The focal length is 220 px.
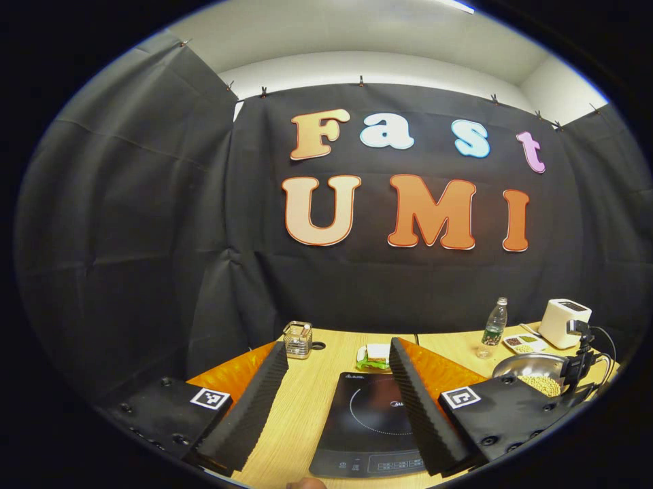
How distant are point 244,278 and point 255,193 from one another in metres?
0.42

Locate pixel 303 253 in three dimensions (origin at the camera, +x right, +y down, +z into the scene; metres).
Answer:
(-0.092, 0.041, 0.848)

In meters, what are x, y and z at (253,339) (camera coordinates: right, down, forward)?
(-0.346, 0.500, 0.888)

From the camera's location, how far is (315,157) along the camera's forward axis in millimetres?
842

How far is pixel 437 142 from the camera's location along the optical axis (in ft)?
2.43

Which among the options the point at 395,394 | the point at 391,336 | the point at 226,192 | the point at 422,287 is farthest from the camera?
the point at 226,192

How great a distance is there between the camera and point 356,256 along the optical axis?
802 mm

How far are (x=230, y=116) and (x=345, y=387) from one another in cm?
122.6

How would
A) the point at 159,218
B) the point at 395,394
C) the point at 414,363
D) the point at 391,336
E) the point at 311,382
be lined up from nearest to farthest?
the point at 414,363 < the point at 395,394 < the point at 311,382 < the point at 159,218 < the point at 391,336

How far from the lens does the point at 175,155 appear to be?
0.55 meters

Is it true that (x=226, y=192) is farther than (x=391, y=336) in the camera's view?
Yes

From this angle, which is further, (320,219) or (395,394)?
(320,219)

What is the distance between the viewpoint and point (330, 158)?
0.83 meters

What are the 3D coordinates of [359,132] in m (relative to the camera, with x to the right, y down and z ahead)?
(0.135, -0.546, 0.806)

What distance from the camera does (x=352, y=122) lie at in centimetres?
81.3

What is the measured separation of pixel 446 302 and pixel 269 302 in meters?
0.75

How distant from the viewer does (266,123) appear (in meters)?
0.89

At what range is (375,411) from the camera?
0.27 metres

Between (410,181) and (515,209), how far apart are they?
51.3 cm

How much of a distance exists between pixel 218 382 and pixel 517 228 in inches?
41.83

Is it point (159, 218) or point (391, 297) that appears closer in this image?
point (159, 218)

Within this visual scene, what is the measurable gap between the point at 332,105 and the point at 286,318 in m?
1.14

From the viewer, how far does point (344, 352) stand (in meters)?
0.58
